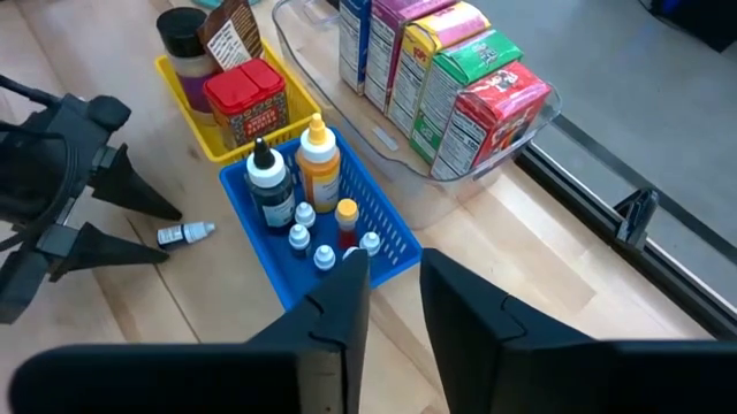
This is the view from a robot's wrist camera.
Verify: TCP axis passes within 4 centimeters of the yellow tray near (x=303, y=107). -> No
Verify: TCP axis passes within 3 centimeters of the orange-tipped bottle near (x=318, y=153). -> No
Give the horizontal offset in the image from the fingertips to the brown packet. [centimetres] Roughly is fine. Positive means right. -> -14
